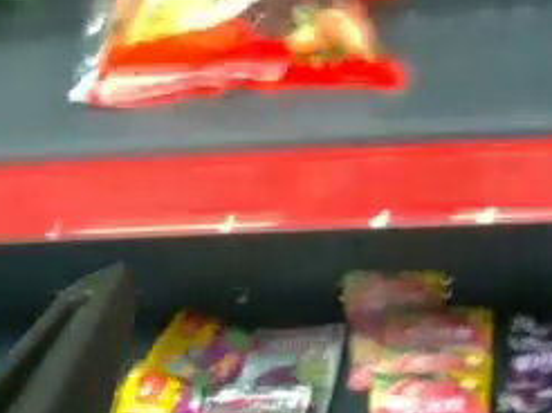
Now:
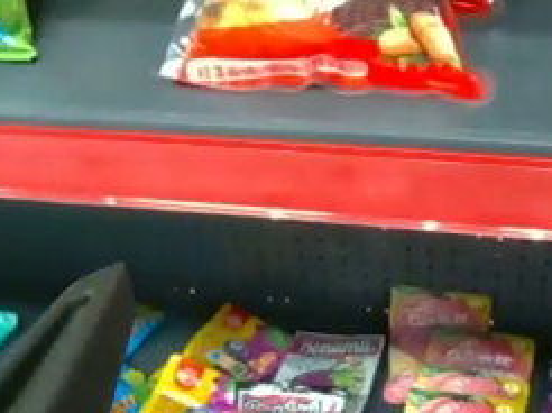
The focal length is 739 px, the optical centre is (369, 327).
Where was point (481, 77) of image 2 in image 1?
[399, 64]
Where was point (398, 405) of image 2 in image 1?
[363, 392]
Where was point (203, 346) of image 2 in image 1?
[162, 357]
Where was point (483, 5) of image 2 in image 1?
out of view
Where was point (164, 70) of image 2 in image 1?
[75, 95]
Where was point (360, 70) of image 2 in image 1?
[273, 74]
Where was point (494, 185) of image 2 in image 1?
[422, 175]
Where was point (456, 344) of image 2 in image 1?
[415, 323]
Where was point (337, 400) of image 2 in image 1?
[303, 395]
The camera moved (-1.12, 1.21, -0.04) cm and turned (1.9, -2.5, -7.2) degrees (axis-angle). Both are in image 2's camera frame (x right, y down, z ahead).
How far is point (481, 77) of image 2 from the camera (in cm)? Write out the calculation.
Match in image 1: (399, 64)
Lens distortion: small
With the camera's turn undone = (399, 64) rotated by (-1.9, 2.5, 7.2) degrees = (462, 98)
Parallax in y = 98 - 77 = 21 px
Pixels from centre = 98 - 327 = -229 px
Depth = (focal length * move down - pixels from centre * move ahead) / parallax = (739 * 1.21 - (-229) * (-0.04)) / 21 = (894.19 - 9.16) / 21 = 885.03 / 21 = 42.1 cm
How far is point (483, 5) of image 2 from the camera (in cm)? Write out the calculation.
Match in image 1: out of view, so can't triangulate
Depth: about 49.0 cm
